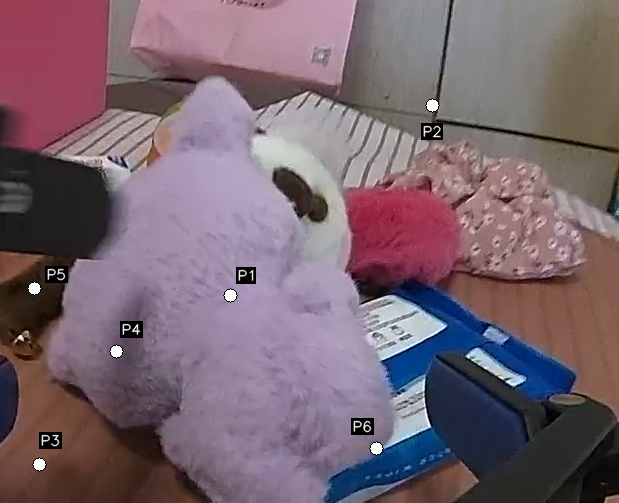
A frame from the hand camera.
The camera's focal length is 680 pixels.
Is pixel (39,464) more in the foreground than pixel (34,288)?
Yep.
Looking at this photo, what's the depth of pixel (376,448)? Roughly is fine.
15 centimetres.
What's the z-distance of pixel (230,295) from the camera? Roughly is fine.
16 centimetres.
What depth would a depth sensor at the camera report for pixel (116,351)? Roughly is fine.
17 centimetres.
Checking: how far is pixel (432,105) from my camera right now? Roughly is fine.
110 centimetres.
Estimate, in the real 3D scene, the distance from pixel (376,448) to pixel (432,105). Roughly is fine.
101 centimetres.
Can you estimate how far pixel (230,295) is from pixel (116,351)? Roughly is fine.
3 centimetres.
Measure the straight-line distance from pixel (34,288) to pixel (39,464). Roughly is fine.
8 centimetres.
